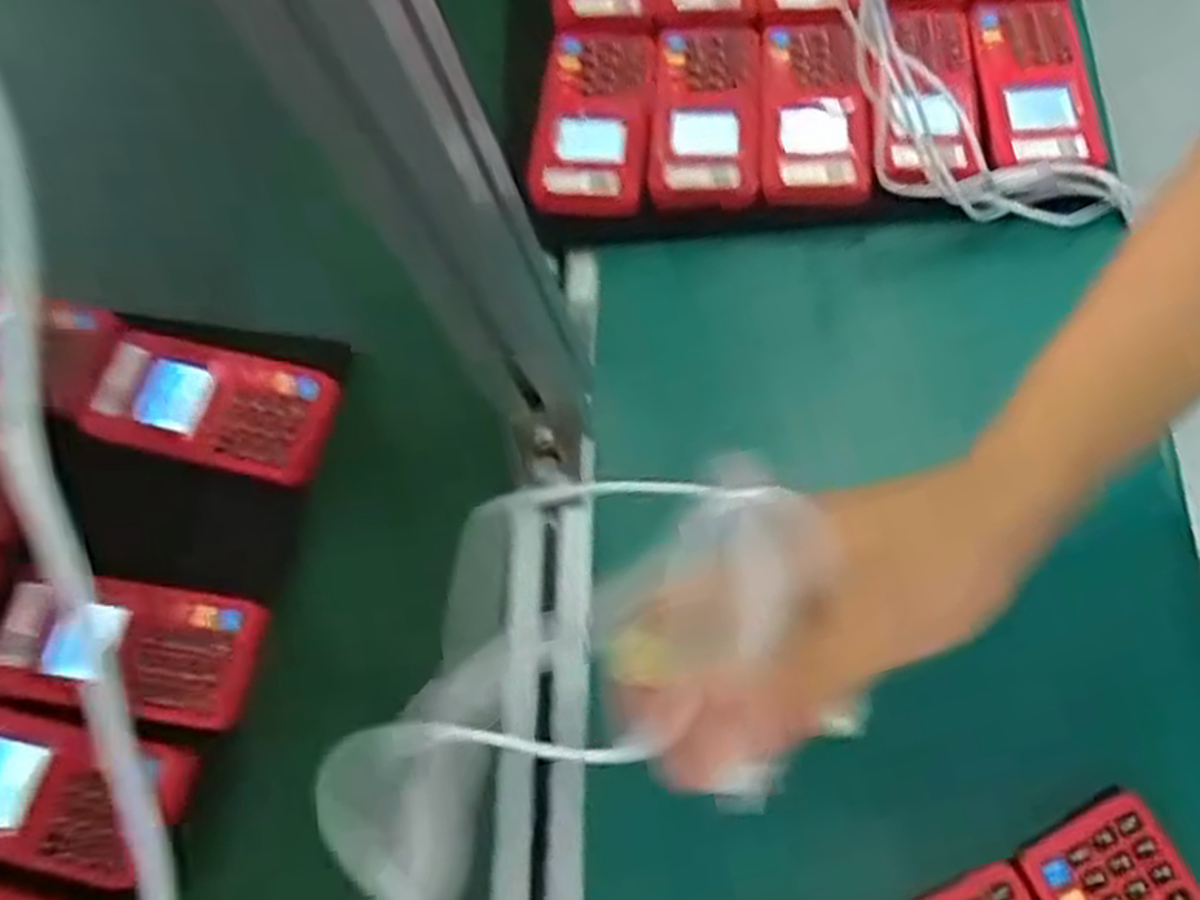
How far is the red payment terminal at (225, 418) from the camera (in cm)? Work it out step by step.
Endpoints: (98, 377), (329, 435)
Physical span ≈ 12.3 cm
Span in pixels = √((329 - 98)² + (435 - 377)²) = 238 px
Focal length ≈ 1070 px
Depth = focal length · physical span / span in pixels = 1070 · 12.3 / 238 = 55.3 cm
